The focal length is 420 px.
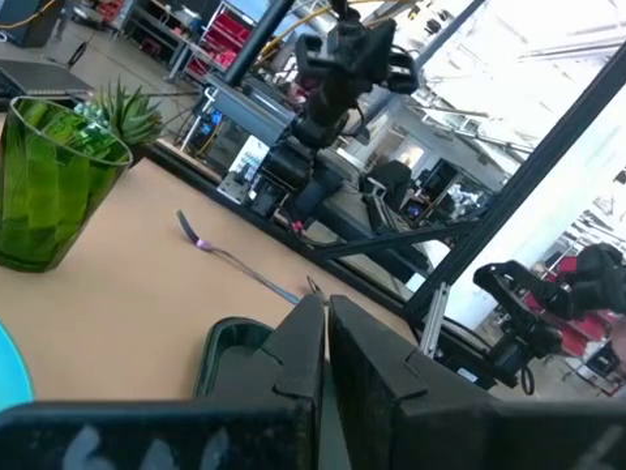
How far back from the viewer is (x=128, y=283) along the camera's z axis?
389mm

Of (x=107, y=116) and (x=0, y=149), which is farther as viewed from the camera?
(x=107, y=116)

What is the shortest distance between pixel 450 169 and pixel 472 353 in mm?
4119

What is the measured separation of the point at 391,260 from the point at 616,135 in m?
3.777

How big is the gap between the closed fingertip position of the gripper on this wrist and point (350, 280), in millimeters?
726

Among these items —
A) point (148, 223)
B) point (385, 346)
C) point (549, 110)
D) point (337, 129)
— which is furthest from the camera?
point (549, 110)

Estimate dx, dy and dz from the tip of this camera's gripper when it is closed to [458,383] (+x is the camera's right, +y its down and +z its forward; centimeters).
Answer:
(1.8, 0.2, -4.6)

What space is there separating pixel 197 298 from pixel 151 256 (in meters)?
0.071

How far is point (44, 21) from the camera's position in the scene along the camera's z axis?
374.8 cm

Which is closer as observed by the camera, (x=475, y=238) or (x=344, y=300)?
(x=344, y=300)

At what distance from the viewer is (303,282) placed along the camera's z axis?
0.681 metres

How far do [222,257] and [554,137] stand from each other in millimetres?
589

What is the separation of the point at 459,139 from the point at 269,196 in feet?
14.578

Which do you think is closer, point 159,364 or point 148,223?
point 159,364

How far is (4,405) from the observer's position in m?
0.209

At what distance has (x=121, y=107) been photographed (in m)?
0.561

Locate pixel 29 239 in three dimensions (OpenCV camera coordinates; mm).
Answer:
(-218, 3, 309)

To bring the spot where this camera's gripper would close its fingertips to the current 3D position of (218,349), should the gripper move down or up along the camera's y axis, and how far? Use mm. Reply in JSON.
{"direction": "down", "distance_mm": 79}

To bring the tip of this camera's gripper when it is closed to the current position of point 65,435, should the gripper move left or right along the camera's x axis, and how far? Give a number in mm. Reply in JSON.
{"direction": "left", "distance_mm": 24}

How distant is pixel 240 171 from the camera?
89.2 cm

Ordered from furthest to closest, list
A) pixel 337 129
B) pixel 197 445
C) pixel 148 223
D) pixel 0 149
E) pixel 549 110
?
pixel 549 110
pixel 337 129
pixel 148 223
pixel 0 149
pixel 197 445

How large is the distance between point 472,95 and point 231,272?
498.7cm

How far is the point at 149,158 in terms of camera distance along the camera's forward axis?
734 mm

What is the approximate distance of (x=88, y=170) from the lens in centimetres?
29.7

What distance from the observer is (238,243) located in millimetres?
647

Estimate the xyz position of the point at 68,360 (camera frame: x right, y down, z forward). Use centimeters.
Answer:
(-17.0, 8.7, 28.1)

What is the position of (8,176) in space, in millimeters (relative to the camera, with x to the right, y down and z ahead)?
(-218, -42, 288)
